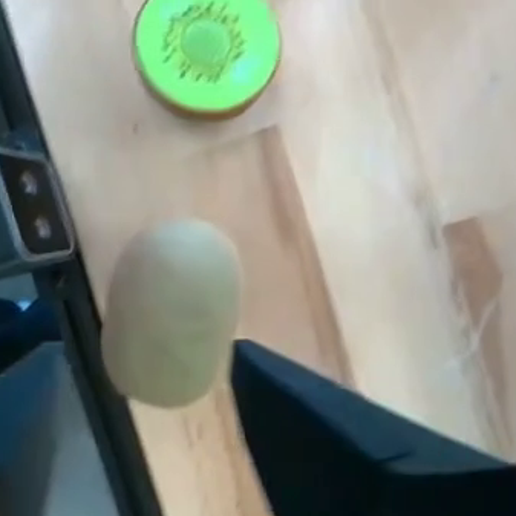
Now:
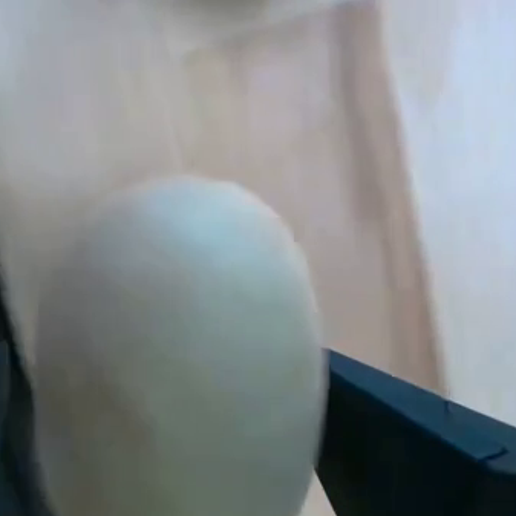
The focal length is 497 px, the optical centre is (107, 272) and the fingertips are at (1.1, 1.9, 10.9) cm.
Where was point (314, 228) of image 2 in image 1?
[257, 243]
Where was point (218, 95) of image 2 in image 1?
[201, 177]
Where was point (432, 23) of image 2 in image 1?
[308, 138]
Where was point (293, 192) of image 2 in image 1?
[244, 225]
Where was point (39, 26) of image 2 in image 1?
[105, 147]
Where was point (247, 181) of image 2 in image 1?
[216, 219]
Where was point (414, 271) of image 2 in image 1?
[315, 269]
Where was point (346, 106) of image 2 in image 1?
[268, 180]
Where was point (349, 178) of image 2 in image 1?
[274, 218]
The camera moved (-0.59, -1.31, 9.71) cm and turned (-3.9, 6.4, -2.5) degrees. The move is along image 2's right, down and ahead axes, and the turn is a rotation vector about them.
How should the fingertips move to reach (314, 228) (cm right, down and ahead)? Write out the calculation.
Match in image 1: (257, 243)
Lens distortion: small
Corrected for the turn = (257, 243) rotated by (3.9, -6.4, 2.5) degrees = (201, 215)
Disparity in x = 201 − 314 = -113 px
Pixels from centre = 201 − 107 = 94 px
Depth = (focal length × move right − pixels from centre × move ahead) / disparity = (497 × (-0.59) − 94 × 9.71) / (-113) = (-293.23 − 912.74) / (-113) = -1205.97 / (-113) = 10.7 cm
Right of the camera = (x − centre x) × depth / focal length = (314 − 107) × 10.7 / 497 = 4.5 cm
Down from the camera = (y − centre y) × depth / focal length = (228 − 272) × 10.7 / 497 = -0.9 cm
Offset = (right, down, depth) − fingertips = (4.5, -0.9, 10.7) − (1.1, 1.9, 10.9) = (3.4, -2.8, -0.2) cm
Is that point where the fingertips would close? no
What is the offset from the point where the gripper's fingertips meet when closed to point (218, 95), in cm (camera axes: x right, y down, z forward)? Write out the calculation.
Match in image 1: (201, 177)
Lens distortion: small
Corrected for the turn = (201, 177) rotated by (3.9, -6.4, 2.5) degrees = (150, 146)
Disparity in x = 150 − 218 = -68 px
Pixels from centre = 150 − 107 = 43 px
Depth = (focal length × move right − pixels from centre × move ahead) / disparity = (497 × (-0.59) − 43 × 9.71) / (-68) = (-293.23 − 417.53) / (-68) = -710.76 / (-68) = 10.5 cm
Right of the camera = (x − centre x) × depth / focal length = (218 − 107) × 10.5 / 497 = 2.3 cm
Down from the camera = (y − centre y) × depth / focal length = (95 − 272) × 10.5 / 497 = -3.7 cm
Offset = (right, down, depth) − fingertips = (2.3, -3.7, 10.5) − (1.1, 1.9, 10.9) = (1.2, -5.6, -0.4) cm
Is that point where the fingertips would close? no
